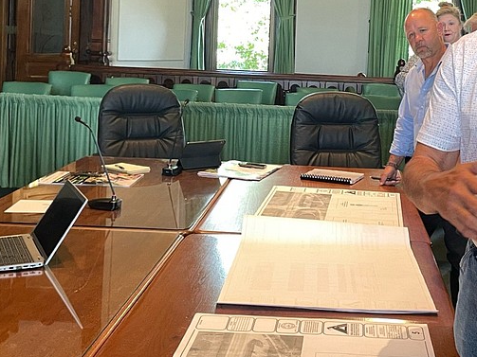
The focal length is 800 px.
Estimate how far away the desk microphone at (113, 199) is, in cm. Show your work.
Edge pixels: (80, 116), (94, 210)
Physical size across the view ~ 32.3 cm
Size in the image = sqrt((94 - 80)**2 + (210 - 116)**2) = 95 px
Distance = focal length * physical size / size in the image = 800 * 32.3 / 95 = 272.0 cm
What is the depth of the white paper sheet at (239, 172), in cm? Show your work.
Edge pixels: (197, 174), (280, 165)
Physical size across the view ~ 36.5 cm
Size in the image = sqrt((280 - 197)**2 + (174 - 165)**2) = 83 px
Distance = focal length * physical size / size in the image = 800 * 36.5 / 83 = 351.8 cm
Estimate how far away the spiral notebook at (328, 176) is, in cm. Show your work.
Edge pixels: (301, 173), (362, 179)
Physical size across the view ~ 25.7 cm
Size in the image = sqrt((362 - 301)**2 + (179 - 173)**2) = 61 px
Distance = focal length * physical size / size in the image = 800 * 25.7 / 61 = 337.0 cm
